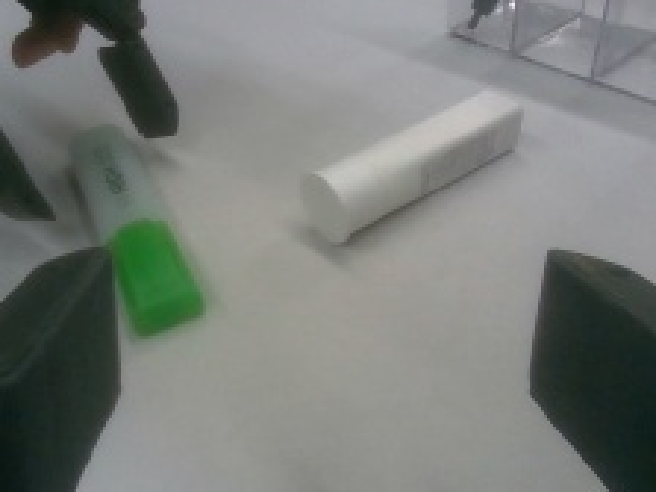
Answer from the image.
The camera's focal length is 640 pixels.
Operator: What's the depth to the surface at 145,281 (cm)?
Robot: 20 cm
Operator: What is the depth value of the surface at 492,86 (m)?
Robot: 0.30 m
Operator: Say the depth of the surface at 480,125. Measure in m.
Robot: 0.24 m
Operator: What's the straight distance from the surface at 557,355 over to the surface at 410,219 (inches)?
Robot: 6 in
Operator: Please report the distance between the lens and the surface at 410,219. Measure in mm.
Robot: 235 mm
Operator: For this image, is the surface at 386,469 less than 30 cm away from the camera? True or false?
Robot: true
